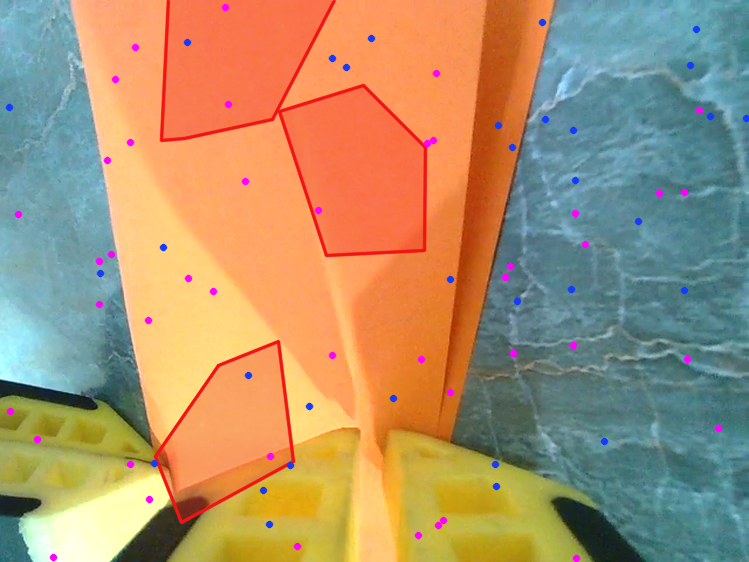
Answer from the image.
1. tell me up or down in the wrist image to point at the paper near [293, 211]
Up, in the camera frame.
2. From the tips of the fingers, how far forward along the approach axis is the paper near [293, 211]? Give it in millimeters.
Roughly 18 mm.
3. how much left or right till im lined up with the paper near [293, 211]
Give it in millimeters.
17 mm left, approximately.
